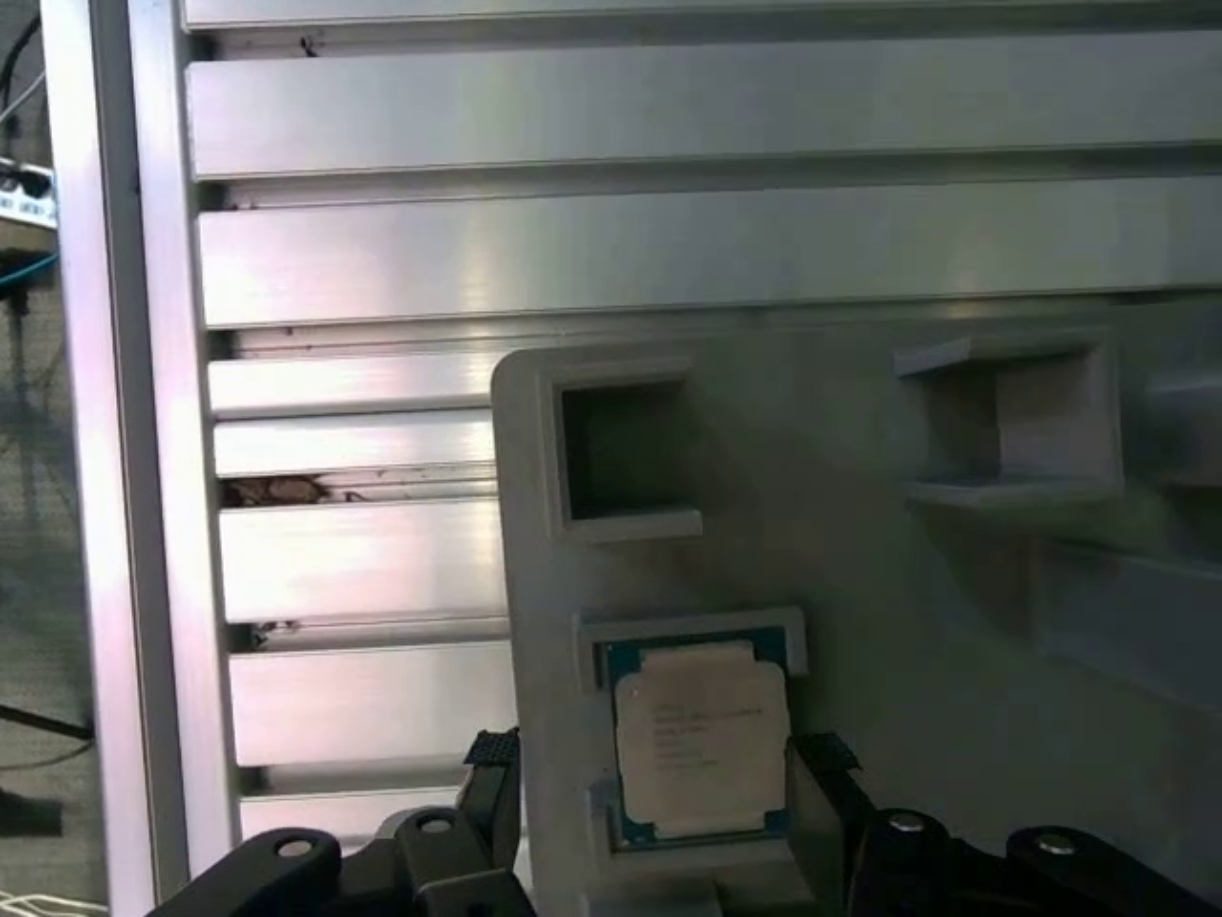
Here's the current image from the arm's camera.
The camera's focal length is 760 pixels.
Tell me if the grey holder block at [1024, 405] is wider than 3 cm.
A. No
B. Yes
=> B
